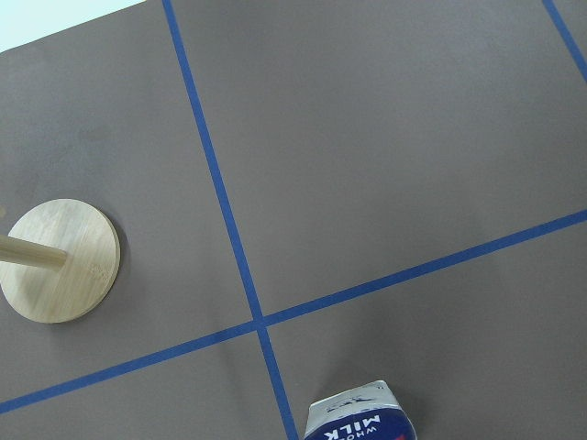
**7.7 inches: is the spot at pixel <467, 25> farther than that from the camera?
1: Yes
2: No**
1

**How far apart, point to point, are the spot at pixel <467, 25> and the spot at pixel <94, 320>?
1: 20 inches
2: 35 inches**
1

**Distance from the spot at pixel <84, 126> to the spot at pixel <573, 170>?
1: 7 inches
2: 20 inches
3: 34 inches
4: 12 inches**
2

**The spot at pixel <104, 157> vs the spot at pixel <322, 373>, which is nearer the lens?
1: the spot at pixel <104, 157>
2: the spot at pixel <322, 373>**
2

